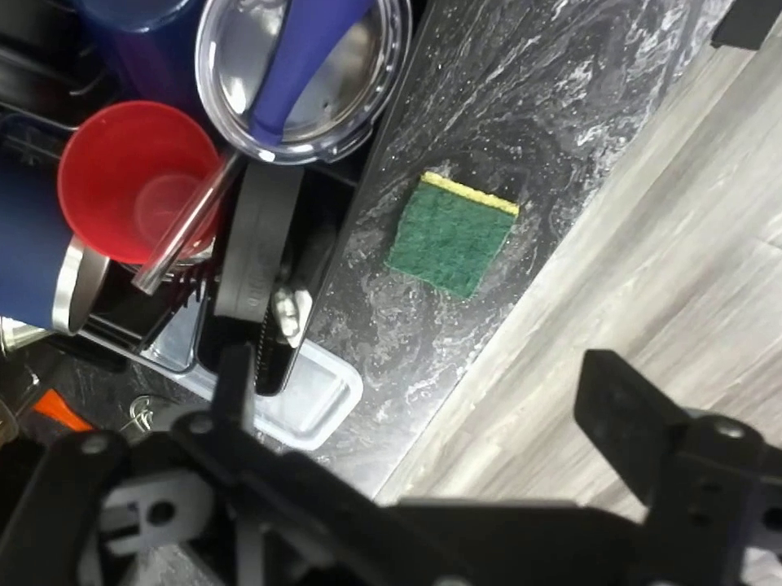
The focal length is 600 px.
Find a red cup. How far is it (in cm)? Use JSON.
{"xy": [141, 155], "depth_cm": 33.2}
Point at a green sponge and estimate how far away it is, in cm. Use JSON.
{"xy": [456, 222], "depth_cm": 41.8}
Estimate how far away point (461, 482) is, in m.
2.012
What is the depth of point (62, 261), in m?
0.329
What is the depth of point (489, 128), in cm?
38.9
